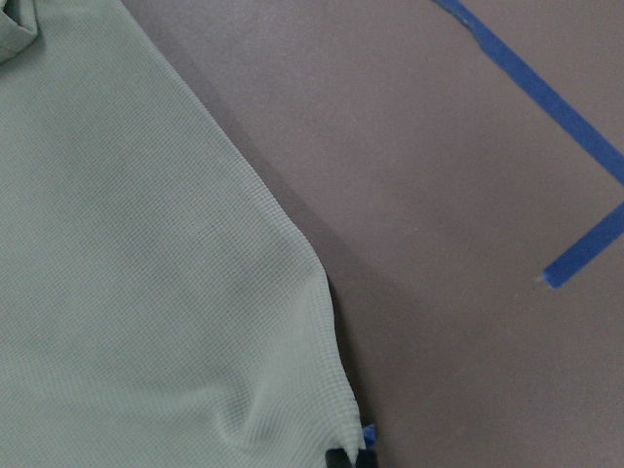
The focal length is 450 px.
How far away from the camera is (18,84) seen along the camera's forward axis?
25.8cm

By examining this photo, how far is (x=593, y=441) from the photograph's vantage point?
0.623 ft

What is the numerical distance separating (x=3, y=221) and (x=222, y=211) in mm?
127

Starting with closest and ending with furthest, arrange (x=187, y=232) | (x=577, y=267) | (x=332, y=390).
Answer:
(x=332, y=390)
(x=577, y=267)
(x=187, y=232)

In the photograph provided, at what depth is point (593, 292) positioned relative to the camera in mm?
198

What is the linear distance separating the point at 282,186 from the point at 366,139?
0.156 feet

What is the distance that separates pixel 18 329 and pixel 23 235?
0.163ft

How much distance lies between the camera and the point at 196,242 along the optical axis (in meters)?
0.226

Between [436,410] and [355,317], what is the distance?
0.177 feet

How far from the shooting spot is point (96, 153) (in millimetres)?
243

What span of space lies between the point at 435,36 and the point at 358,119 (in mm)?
56

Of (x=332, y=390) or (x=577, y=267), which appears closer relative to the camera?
(x=332, y=390)

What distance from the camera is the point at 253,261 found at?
21.9cm

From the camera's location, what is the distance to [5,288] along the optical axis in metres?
0.240

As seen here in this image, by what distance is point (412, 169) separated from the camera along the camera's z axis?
217 millimetres

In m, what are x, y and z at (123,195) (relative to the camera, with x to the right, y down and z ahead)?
(-0.100, -0.019, 0.237)

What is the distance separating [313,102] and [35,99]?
0.159 m

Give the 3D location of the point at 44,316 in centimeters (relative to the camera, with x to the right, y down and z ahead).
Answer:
(-14.0, 4.4, 23.4)

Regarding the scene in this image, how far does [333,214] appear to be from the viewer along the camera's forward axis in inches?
8.66

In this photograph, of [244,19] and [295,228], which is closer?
[295,228]

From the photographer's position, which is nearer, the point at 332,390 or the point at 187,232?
the point at 332,390

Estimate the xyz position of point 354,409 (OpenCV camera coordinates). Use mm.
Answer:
(15, 64, 164)

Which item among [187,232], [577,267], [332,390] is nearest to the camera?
[332,390]
